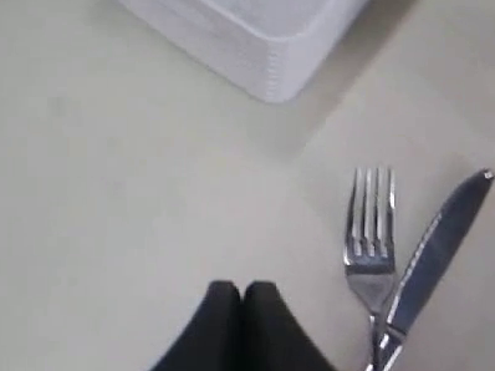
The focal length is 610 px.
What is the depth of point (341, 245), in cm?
32.6
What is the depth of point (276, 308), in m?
0.104
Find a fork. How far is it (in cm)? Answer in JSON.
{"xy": [368, 255], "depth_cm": 32.4}
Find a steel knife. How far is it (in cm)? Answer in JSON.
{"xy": [440, 243], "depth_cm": 32.3}
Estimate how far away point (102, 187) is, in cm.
34.1
